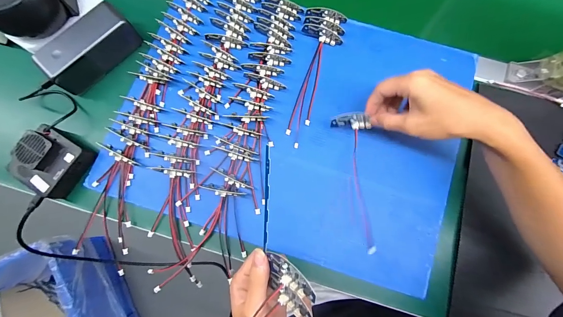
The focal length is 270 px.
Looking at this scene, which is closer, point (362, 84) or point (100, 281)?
point (362, 84)

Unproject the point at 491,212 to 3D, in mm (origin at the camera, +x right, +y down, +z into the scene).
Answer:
(306, 79, 396)

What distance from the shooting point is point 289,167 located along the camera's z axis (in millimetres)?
378

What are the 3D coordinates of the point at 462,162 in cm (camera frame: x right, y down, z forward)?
(25.4, 0.6, 38.2)

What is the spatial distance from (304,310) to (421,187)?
0.237 meters

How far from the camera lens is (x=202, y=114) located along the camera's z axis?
1.280ft

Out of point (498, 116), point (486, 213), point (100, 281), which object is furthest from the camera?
point (100, 281)

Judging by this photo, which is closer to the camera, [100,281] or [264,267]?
[264,267]

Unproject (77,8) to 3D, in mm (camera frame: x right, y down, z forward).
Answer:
(-296, -218, 394)

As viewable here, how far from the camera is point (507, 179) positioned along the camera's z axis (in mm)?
283

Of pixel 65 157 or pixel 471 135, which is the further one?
pixel 65 157

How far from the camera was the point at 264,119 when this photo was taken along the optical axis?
0.386 m

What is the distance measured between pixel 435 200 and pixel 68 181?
497 millimetres

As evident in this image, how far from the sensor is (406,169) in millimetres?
378

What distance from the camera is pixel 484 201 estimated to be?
0.403 meters

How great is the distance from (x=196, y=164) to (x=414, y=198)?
0.305 metres

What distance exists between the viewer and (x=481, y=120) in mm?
262

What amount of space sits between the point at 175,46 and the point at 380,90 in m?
0.296

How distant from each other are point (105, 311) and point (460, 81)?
1113 millimetres

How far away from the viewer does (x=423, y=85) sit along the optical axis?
0.920ft

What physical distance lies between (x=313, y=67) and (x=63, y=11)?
1.173 ft

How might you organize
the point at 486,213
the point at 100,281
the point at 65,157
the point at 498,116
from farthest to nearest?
the point at 100,281
the point at 486,213
the point at 65,157
the point at 498,116

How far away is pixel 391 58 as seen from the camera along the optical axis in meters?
0.414
